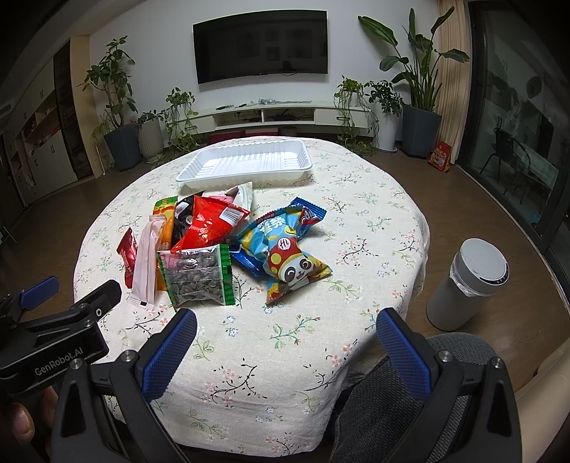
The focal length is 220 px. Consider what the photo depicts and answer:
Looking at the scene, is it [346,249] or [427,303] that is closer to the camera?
[346,249]

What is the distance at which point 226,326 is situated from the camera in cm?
19.6

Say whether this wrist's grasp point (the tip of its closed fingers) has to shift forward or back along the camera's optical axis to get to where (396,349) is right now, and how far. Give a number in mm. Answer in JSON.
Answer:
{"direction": "back", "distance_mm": 49}

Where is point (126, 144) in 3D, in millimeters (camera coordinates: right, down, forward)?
(-1763, -1142, 1741)

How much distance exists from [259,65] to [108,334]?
239.5cm

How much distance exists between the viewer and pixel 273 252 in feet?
0.668

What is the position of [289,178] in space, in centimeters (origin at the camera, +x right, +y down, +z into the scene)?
(0.7, -12.8, 39.1)

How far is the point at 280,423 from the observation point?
0.467 ft

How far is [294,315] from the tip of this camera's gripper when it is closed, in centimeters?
8.3

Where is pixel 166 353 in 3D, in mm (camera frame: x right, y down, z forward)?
(-49, 43, 72)

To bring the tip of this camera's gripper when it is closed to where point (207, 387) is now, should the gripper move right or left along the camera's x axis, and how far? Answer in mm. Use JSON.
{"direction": "left", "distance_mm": 68}

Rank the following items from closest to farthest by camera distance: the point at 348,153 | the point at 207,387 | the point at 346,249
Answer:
the point at 207,387 → the point at 346,249 → the point at 348,153

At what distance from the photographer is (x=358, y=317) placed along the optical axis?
19.9cm

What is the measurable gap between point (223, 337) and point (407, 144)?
7.764 feet

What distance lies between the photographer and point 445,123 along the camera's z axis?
5.238ft

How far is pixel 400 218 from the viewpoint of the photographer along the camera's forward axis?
0.319 meters

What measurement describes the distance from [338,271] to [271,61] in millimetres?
2306

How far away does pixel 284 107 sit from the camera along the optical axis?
5.672 feet

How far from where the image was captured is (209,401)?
14.5 centimetres

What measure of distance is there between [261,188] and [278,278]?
0.771 ft

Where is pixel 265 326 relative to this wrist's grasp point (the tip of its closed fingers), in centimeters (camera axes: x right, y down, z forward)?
(-2.0, 3.8, 6.9)

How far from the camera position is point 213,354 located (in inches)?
6.80

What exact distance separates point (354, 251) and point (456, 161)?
2703mm

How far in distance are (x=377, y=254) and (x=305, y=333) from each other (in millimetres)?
144

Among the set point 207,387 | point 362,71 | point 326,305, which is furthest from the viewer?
point 362,71

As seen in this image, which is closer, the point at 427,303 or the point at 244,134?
the point at 427,303

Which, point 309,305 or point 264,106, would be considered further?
point 264,106
